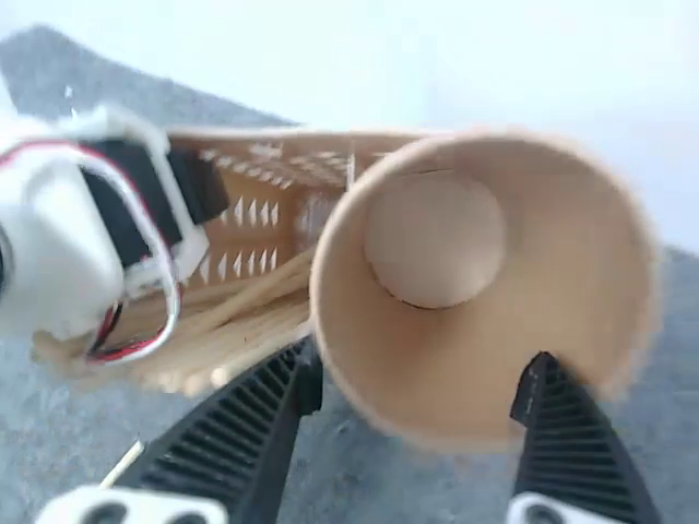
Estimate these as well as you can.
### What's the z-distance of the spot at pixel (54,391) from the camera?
About 320 mm.

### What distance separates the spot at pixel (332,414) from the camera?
About 283 mm.

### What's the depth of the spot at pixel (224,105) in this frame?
About 379 mm.

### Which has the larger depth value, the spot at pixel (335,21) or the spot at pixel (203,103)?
The spot at pixel (203,103).

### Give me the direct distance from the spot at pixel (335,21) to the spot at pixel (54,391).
About 302 mm.

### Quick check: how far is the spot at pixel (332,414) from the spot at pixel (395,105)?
About 207 mm.

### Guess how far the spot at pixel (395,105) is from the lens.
About 341 mm.

